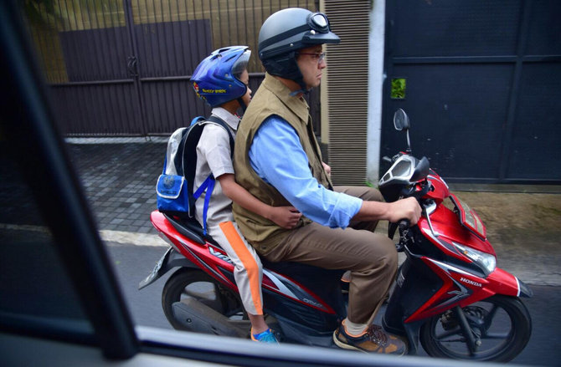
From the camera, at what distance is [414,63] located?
16.4 ft

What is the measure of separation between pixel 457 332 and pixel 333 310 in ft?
2.37

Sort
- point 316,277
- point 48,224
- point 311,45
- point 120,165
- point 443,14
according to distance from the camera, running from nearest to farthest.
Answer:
1. point 48,224
2. point 311,45
3. point 316,277
4. point 443,14
5. point 120,165

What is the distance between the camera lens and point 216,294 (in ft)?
9.18

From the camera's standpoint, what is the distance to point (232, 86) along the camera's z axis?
2438mm

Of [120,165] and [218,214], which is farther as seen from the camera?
[120,165]

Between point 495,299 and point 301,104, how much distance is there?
4.85 ft

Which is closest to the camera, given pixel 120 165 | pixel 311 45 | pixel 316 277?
pixel 311 45

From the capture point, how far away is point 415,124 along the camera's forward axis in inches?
205

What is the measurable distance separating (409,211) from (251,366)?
1.25 metres

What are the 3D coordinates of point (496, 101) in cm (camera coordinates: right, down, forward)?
(259, -98, 502)

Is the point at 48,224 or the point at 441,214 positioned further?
the point at 441,214

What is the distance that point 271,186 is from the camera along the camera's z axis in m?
2.16

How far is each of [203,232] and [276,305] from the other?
609 mm

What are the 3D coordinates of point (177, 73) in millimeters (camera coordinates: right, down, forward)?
(-1853, -1965, 7508)

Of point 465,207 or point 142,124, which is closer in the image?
point 465,207

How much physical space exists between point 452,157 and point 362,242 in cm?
353

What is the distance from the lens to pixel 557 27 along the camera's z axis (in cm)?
470

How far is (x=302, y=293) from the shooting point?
2.42m

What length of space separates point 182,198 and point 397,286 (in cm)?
136

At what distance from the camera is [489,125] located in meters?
5.10

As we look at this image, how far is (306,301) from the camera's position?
7.95 feet

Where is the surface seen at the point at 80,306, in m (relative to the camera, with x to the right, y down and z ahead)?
(-0.50, 0.31, 1.05)
